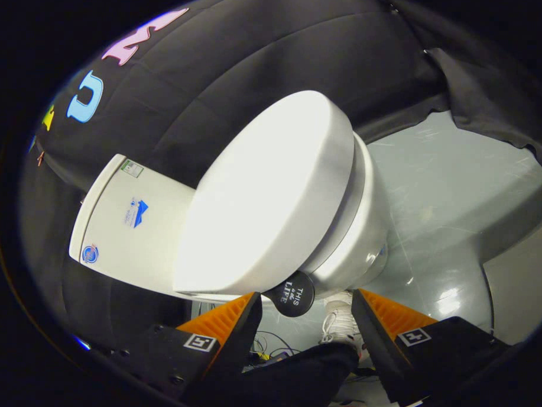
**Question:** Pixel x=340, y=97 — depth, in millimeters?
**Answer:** About 517mm

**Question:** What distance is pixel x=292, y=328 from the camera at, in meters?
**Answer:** About 0.437m

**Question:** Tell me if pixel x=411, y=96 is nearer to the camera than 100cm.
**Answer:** Yes

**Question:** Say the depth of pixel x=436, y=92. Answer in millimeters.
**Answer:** About 377mm

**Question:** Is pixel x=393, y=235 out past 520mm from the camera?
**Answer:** No

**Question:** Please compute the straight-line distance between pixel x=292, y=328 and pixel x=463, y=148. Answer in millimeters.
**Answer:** About 734mm

